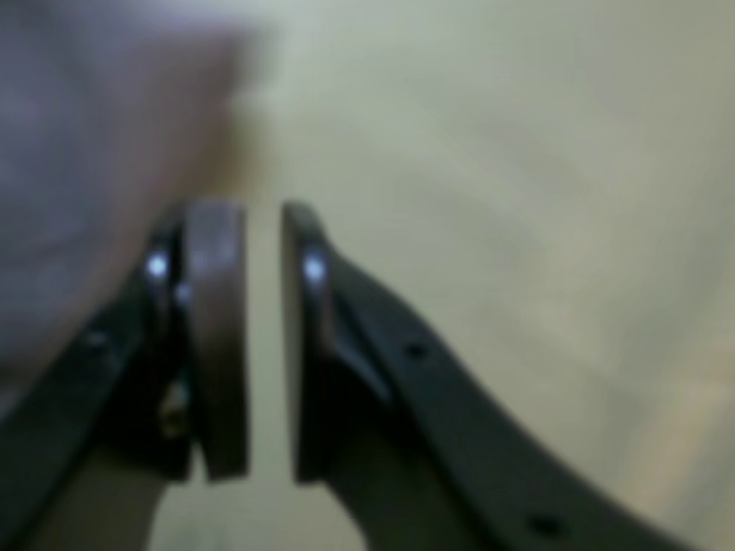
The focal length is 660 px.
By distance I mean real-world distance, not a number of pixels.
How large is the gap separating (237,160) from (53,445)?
6.47 inches

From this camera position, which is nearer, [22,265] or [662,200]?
[22,265]

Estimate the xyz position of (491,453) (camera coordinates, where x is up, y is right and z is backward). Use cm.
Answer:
(-1.8, 1.2, -6.8)

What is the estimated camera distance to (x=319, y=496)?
0.657ft

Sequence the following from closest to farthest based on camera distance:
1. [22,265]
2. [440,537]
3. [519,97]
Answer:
[440,537] → [22,265] → [519,97]

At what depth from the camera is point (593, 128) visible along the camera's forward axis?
0.240 meters

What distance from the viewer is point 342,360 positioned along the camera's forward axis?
86 mm

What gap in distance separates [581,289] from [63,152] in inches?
6.85

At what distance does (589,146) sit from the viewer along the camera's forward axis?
239mm

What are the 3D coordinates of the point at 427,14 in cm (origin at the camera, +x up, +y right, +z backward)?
(9.0, 1.9, -23.8)

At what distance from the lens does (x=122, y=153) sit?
0.660ft

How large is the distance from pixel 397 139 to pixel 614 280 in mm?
85

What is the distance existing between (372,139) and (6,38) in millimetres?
126

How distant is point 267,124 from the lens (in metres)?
0.221

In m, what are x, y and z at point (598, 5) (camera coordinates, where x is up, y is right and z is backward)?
(0.094, 0.078, -0.248)

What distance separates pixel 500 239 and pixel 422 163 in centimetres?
3.6

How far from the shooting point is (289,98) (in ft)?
0.736

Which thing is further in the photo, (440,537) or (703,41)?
(703,41)

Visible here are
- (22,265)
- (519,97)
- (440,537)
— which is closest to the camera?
(440,537)

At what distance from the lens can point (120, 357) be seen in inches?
3.09

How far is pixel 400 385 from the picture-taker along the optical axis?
3.03 inches
